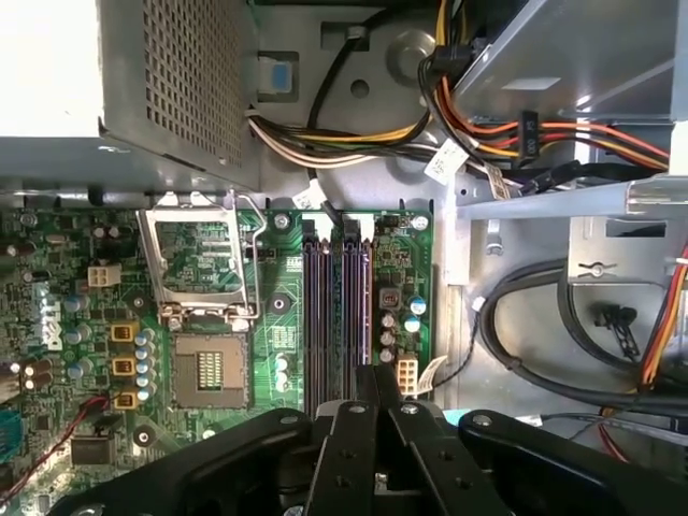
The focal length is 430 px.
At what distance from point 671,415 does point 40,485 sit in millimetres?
333

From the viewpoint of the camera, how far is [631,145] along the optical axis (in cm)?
20.2

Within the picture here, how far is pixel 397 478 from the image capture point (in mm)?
108

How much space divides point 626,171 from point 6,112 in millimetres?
231

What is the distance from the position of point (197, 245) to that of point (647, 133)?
0.24 meters

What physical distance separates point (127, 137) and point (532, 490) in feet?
0.38

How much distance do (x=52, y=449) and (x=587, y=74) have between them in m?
0.31

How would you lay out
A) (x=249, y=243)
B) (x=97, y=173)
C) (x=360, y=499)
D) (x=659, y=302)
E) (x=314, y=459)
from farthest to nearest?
1. (x=659, y=302)
2. (x=249, y=243)
3. (x=97, y=173)
4. (x=314, y=459)
5. (x=360, y=499)

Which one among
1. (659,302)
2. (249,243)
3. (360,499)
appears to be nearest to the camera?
(360,499)

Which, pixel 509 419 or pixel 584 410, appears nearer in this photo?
pixel 509 419

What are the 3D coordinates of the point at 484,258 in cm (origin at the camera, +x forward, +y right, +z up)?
(23.9, 7.9, 0.3)

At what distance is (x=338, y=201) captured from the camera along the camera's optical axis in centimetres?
23.0

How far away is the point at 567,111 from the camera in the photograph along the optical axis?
0.20m

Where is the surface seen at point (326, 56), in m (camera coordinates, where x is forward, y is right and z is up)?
(0.224, -0.010, 0.110)

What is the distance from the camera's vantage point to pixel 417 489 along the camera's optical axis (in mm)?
88

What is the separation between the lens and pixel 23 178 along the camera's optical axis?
6.34 inches

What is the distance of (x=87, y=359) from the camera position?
0.744ft

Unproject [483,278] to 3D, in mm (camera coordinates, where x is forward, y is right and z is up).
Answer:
(241, 78, -9)

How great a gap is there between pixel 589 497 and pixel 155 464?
0.09 metres

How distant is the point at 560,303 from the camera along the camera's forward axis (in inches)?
8.64

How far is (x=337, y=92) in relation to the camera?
8.87 inches

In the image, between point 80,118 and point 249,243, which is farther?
point 249,243

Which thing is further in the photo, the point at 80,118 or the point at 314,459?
the point at 314,459
